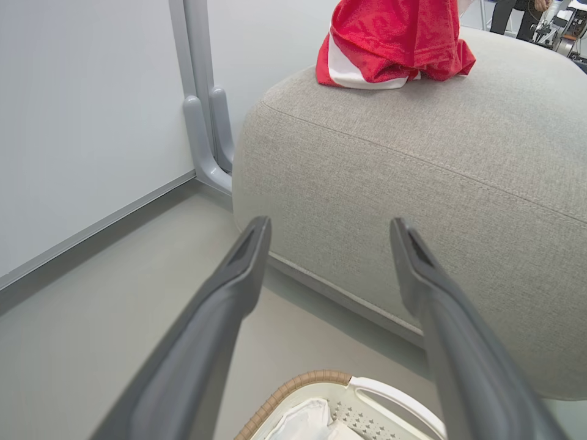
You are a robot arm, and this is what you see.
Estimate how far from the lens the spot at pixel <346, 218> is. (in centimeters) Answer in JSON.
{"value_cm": 34.2}

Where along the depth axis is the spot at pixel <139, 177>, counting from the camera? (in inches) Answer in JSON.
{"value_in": 23.6}

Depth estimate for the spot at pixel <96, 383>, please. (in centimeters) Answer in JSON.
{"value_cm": 38.1}

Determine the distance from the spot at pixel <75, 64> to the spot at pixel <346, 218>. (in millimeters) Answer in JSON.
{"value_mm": 436}

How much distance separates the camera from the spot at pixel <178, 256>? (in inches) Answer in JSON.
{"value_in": 21.9}

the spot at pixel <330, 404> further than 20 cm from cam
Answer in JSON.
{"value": true}

